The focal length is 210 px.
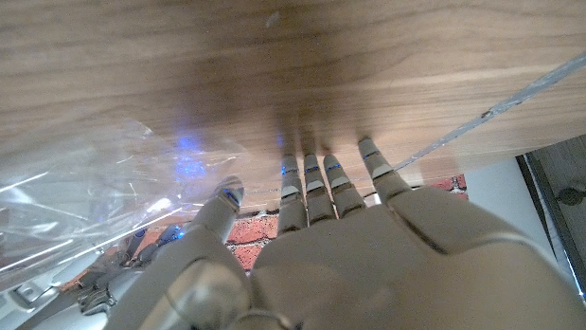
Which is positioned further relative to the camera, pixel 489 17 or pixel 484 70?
pixel 484 70

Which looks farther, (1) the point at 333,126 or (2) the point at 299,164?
(2) the point at 299,164

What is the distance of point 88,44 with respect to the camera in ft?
0.231

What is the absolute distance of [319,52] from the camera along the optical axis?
8.7 centimetres

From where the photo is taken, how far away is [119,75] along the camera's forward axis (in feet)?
0.275

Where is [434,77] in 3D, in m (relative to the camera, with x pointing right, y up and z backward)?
(0.074, 0.042, -0.112)

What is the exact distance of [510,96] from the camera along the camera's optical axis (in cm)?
14.2

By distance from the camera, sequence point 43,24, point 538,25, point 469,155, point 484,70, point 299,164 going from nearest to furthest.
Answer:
point 43,24, point 538,25, point 484,70, point 299,164, point 469,155

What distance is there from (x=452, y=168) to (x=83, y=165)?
45.1 centimetres

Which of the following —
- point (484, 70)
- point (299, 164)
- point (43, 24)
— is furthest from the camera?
point (299, 164)

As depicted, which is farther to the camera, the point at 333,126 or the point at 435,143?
the point at 435,143

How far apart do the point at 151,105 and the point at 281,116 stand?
66mm

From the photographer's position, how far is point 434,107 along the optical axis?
0.142 meters

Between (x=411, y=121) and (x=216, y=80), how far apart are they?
13.9 cm

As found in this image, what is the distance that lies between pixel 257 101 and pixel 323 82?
0.035m

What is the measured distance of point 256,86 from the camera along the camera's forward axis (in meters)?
0.100

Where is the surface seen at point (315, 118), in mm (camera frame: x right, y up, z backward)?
(14, 27, -135)

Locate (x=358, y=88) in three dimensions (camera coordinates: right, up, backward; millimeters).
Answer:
(35, 37, -113)

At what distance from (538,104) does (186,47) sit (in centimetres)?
23.7

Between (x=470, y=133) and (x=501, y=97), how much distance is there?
0.206 ft

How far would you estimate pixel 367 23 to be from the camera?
0.254 feet

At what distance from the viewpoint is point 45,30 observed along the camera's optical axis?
6.5 centimetres

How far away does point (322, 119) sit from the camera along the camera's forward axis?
0.138 metres
